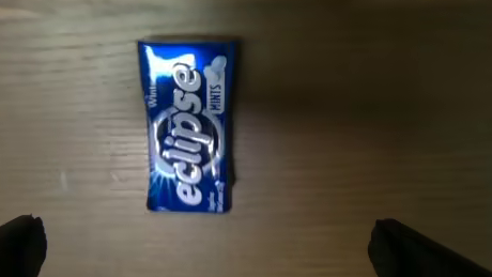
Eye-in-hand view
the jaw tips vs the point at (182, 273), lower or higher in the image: higher
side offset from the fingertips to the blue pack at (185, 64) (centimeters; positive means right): -1
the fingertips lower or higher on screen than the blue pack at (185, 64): lower
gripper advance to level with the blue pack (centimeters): 6
